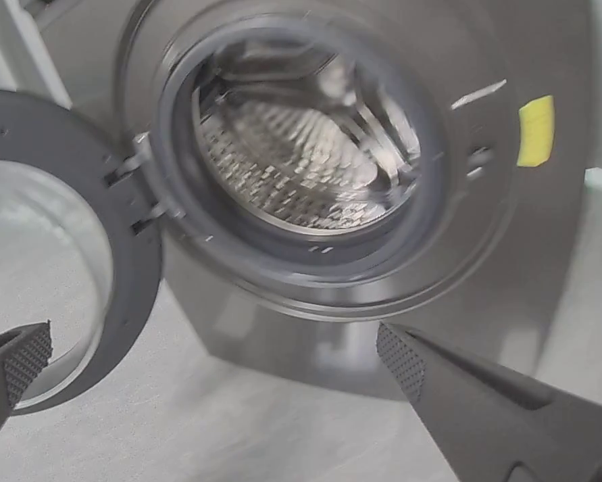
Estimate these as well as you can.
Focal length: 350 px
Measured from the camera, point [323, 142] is 65 centimetres away.
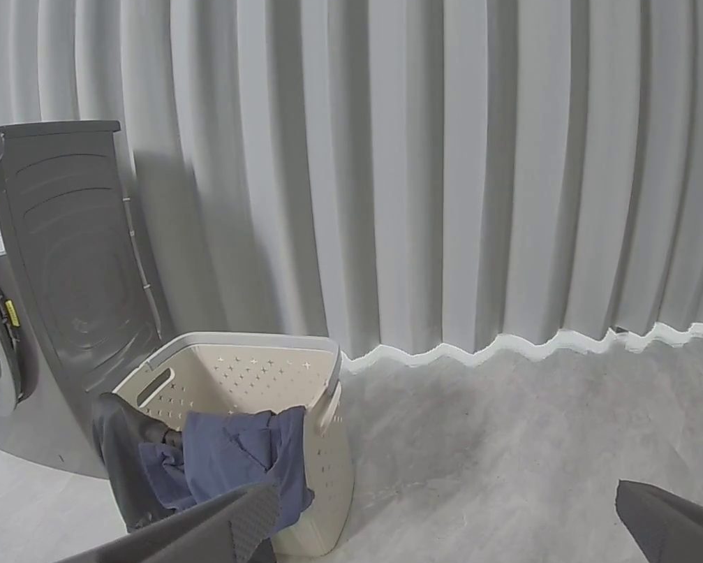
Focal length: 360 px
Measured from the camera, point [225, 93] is 103 centimetres away.
